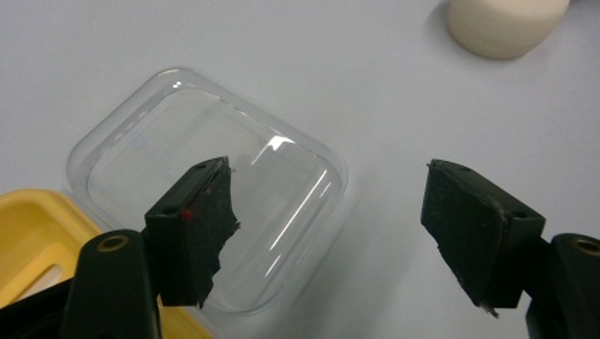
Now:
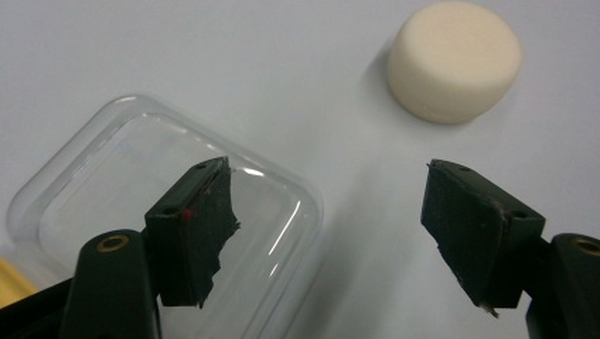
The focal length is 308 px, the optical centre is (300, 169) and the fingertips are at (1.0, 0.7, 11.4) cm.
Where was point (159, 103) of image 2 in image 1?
[201, 76]
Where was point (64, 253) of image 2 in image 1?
[110, 204]
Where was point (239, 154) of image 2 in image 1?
[271, 128]
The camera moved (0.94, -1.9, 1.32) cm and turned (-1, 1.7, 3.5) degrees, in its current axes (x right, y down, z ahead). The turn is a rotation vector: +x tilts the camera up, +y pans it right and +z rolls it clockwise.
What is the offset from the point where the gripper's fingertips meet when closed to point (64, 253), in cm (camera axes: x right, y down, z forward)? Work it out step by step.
Match in image 1: (110, 204)
Lens distortion: small
Corrected for the turn = (110, 204) rotated by (1, -1.7, -3.5) degrees = (100, 211)
Shift in y = 211 - 253 = -42 px
Pixels from centre = 211 - 169 = 42 px
Depth = (focal length * move down - pixels from centre * move ahead) / shift = (308 * (-1.9) - 42 * 1.32) / (-42) = (-585.2 - 55.44) / (-42) = -640.64 / (-42) = 15.3 cm
Right of the camera: about -11.9 cm
Down from the camera: about 4.2 cm
From the fingertips = (right, down, depth) - fingertips = (-11.9, 4.2, 15.3) - (1.0, 0.7, 11.4) = (-12.9, 3.5, 3.9) cm
If I closed now, would that point be between the fingertips? no
